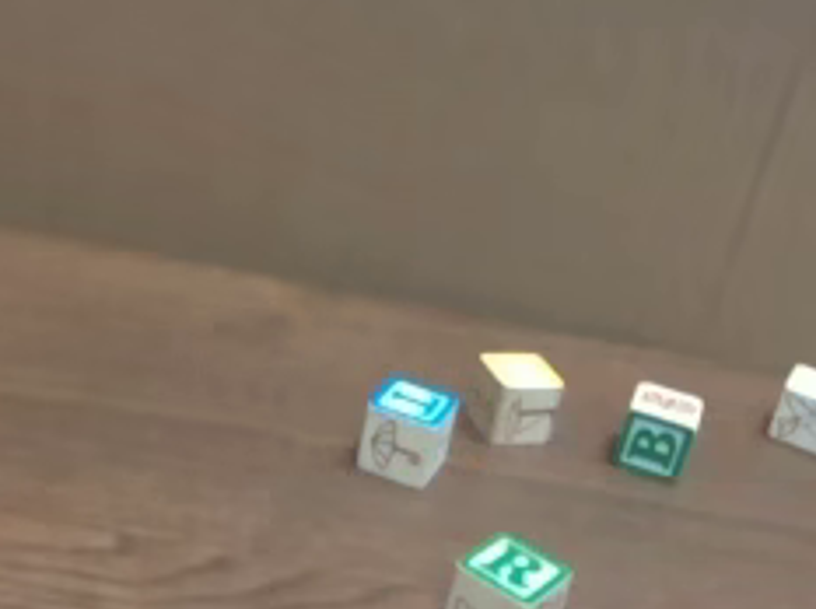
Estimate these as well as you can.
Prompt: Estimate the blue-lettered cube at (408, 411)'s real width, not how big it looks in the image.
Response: 1.4 inches

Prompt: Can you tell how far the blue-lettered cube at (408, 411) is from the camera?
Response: Its depth is about 17.7 inches.

